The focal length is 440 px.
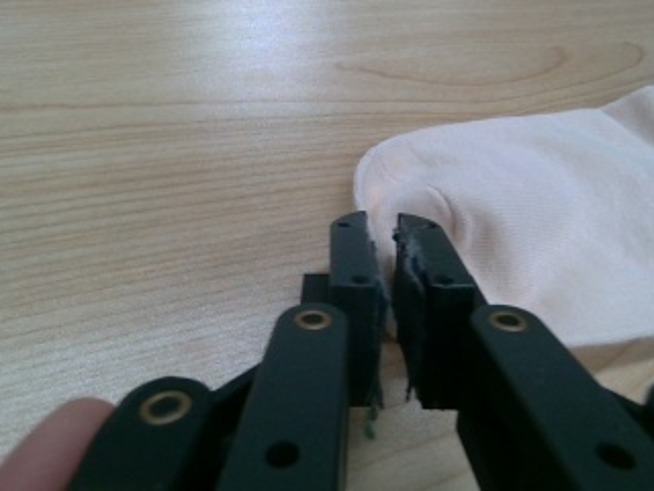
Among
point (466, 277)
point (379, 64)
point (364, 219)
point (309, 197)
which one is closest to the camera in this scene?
point (466, 277)

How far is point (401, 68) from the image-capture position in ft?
0.502

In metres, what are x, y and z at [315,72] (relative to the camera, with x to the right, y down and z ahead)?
(-0.004, -0.057, 0.145)

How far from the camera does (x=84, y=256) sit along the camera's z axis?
10.3 centimetres

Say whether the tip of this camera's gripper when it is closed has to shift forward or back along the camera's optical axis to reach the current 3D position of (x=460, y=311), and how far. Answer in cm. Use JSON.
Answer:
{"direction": "back", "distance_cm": 3.7}

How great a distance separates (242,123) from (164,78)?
2.8 cm

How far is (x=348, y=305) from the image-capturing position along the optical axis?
3.07 inches

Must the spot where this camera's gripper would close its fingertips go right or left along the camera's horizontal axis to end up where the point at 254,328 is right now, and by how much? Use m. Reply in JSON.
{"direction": "left", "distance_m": 0.029}

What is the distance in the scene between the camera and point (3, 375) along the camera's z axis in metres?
0.089

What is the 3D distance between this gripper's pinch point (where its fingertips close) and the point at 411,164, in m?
0.030

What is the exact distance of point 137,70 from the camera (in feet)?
0.436

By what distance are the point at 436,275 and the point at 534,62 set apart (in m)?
0.132

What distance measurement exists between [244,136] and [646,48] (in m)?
0.181

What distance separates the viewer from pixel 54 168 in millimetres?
112

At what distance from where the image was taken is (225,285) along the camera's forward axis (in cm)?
10.5

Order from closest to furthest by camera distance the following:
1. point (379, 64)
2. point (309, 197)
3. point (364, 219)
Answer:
point (364, 219) → point (309, 197) → point (379, 64)

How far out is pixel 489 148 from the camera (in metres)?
0.126

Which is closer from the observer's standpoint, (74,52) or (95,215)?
(95,215)

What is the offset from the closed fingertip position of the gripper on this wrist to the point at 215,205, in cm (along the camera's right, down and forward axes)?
(-4.2, -1.7, 0.3)

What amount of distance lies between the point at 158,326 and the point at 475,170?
8.8cm

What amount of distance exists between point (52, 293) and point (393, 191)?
0.269 ft

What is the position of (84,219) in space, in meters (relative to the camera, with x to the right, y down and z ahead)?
(-0.058, -0.006, 0.107)

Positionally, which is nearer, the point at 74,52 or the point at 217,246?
the point at 217,246

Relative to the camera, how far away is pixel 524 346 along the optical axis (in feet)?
0.207

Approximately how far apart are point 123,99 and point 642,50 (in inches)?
8.11

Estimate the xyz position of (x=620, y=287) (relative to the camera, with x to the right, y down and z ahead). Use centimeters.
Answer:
(7.2, 1.0, 10.6)

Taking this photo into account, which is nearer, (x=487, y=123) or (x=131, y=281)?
(x=131, y=281)
